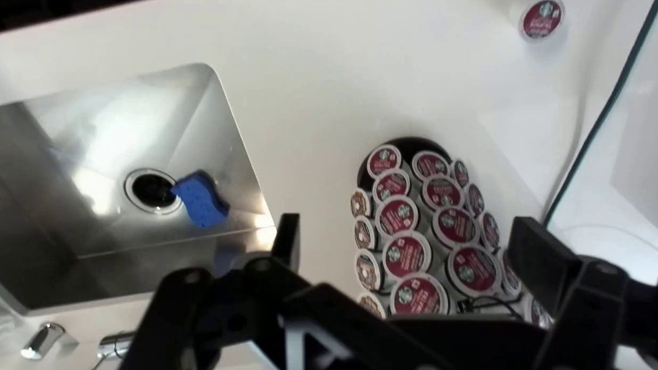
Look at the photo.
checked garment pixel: Can't see any checked garment.
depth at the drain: 82.5 cm.
